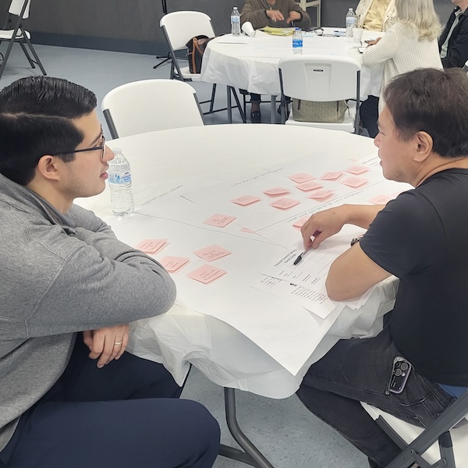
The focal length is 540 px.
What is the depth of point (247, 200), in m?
1.700
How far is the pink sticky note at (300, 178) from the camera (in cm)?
186.5
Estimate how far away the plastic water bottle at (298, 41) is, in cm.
405.1
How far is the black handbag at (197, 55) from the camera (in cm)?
473.8
